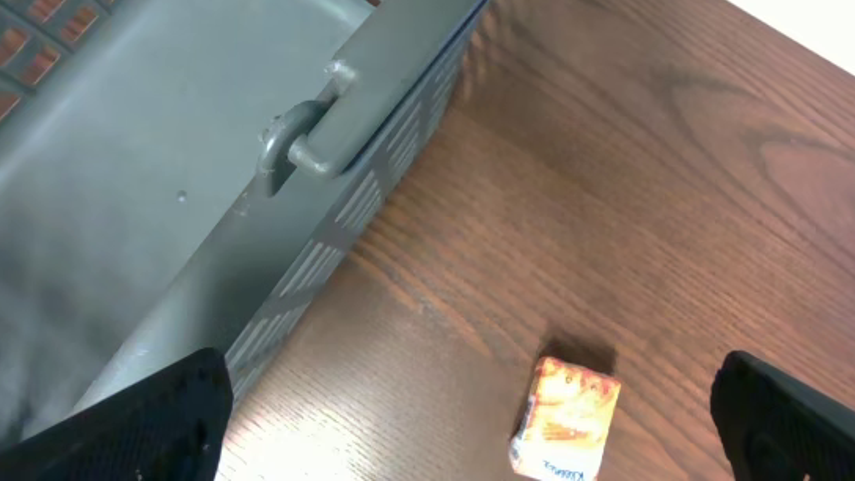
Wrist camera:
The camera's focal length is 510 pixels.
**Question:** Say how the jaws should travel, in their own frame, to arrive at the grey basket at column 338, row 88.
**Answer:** Go 42 mm left, 31 mm up and 96 mm forward.

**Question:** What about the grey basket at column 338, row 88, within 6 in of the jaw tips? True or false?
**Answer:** True.

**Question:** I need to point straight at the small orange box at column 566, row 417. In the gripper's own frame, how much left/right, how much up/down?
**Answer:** You'd move 63 mm right and 196 mm down.

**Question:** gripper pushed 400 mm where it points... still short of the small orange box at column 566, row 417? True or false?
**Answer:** False.

